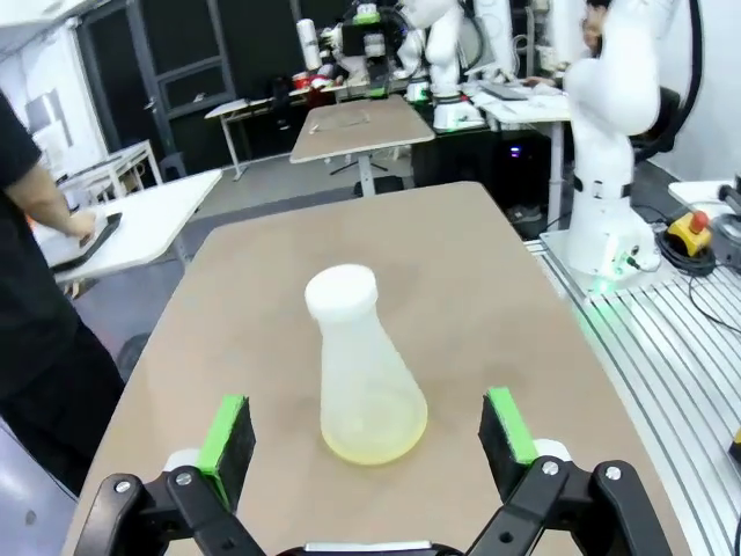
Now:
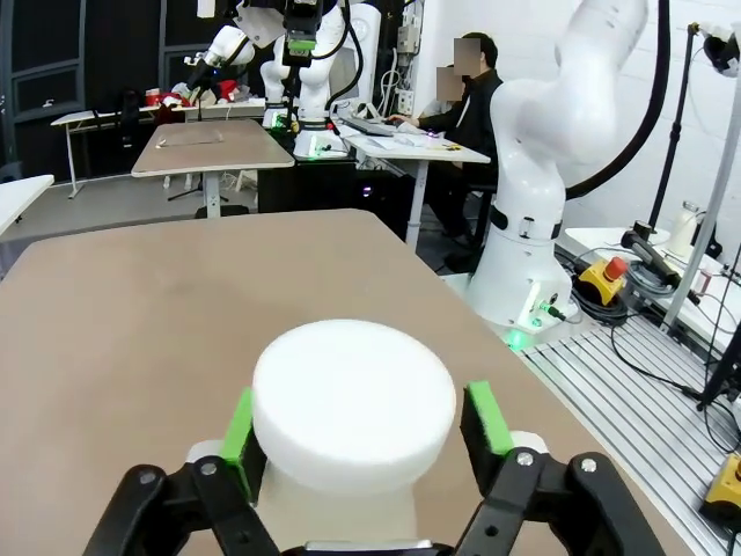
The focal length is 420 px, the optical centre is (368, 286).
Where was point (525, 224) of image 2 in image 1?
[596, 186]
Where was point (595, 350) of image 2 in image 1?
[672, 297]
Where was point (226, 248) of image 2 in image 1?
[362, 221]
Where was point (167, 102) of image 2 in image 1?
[315, 84]
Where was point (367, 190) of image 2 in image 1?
[515, 150]
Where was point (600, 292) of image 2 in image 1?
[686, 244]
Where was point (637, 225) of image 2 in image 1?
[736, 176]
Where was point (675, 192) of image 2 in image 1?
out of view
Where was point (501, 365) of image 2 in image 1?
[543, 299]
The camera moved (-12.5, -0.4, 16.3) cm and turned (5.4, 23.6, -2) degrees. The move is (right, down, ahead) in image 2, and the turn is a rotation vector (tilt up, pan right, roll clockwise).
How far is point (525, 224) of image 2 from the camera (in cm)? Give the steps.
In image 1: (596, 186)
Lens distortion: too large to triangulate
Estimated depth ≈ 59.0 cm
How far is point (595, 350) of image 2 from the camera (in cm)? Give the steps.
In image 1: (672, 297)
Lens distortion: too large to triangulate
Estimated depth ≈ 64.0 cm
